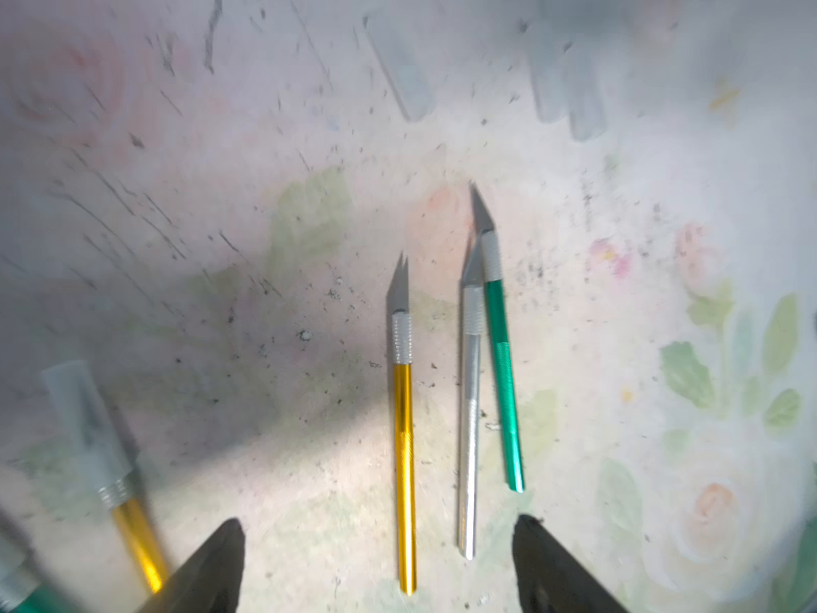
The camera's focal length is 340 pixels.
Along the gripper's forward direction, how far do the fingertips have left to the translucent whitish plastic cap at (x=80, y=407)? About 2.9 centimeters.
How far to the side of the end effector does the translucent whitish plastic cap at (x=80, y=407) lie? 10.0 centimeters to the left.
